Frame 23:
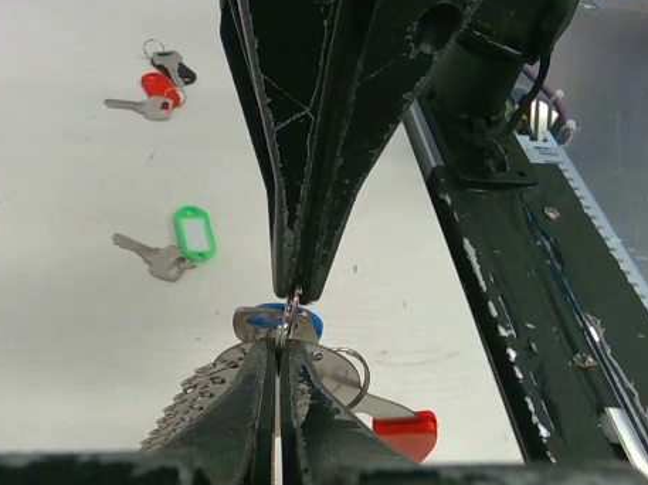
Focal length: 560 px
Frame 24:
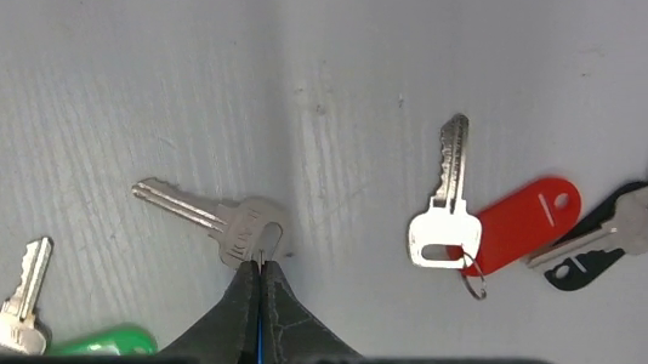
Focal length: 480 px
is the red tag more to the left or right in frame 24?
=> right
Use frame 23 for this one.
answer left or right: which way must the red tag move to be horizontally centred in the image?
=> right
